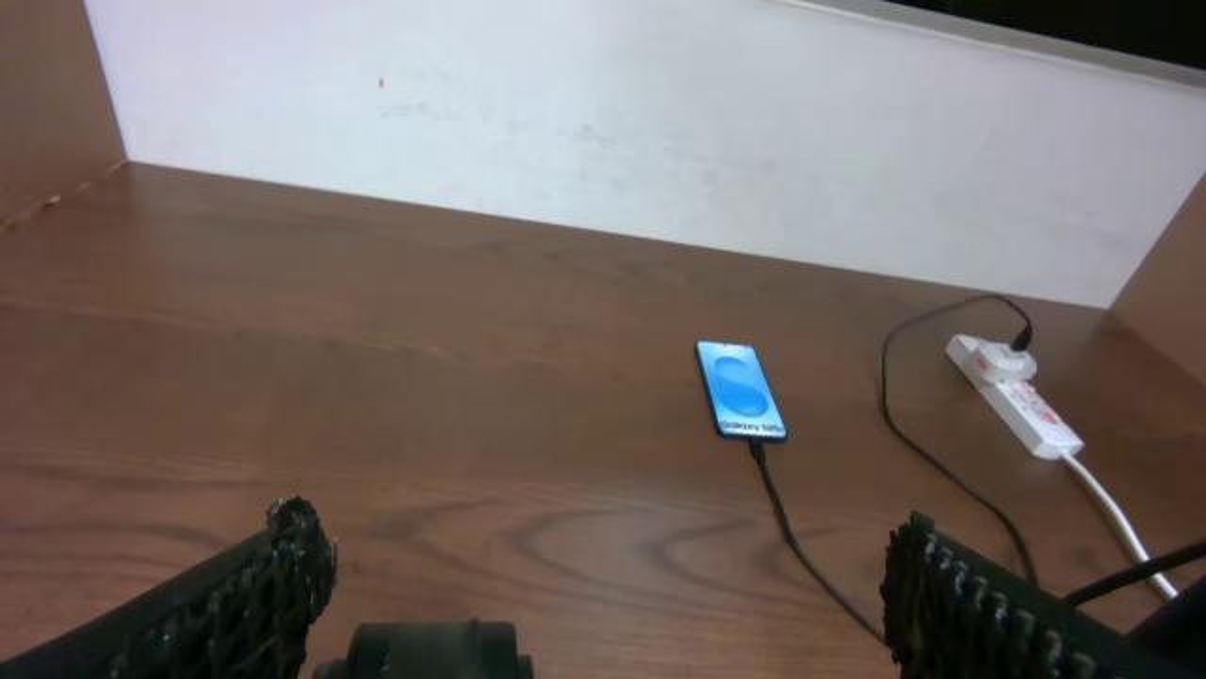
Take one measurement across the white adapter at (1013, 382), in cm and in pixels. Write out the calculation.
Real size ≈ 17.0 cm
Endpoints: (975, 338), (1073, 453)
Size in the image = √((1073 - 975)² + (453 - 338)²) = 151 px
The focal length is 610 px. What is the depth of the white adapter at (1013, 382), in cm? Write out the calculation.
Distance from the camera = focal length · real size / size in the image = 610 · 17.0 / 151 = 68.7 cm
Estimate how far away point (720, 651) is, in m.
0.437
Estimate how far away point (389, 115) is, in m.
0.847
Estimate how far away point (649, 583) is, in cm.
47.1
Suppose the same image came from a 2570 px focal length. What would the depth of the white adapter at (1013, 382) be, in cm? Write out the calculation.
Distance from the camera = focal length · real size / size in the image = 2570 · 17.0 / 151 = 289.3 cm
